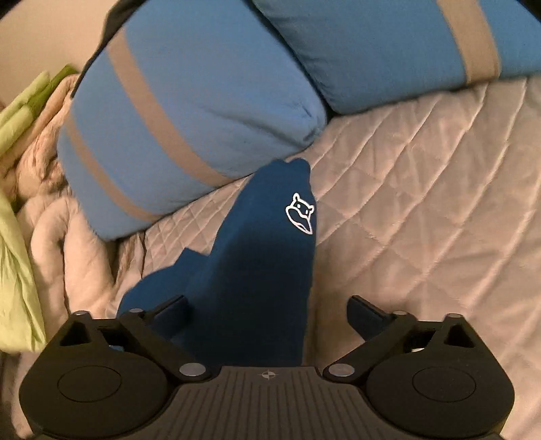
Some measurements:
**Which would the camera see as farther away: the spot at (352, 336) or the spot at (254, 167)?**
Of the spot at (352, 336) and the spot at (254, 167), the one farther from the camera is the spot at (254, 167).

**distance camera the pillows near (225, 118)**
In this image, the depth of the pillows near (225, 118) is roughly 0.272 metres.

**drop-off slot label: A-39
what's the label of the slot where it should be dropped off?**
the drop-off slot label is A-39.

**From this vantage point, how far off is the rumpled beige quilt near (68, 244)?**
The camera is separated from the rumpled beige quilt near (68, 244) by 0.480 metres.

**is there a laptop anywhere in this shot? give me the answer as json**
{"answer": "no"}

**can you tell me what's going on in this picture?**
a black gripper is in front of a dark navy piece of fabric with a small white animal-face outline on it, lying on a quilted beige cover with blue striped pillows behind.

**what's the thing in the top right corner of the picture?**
it's a blue pillow with a tan stripe.

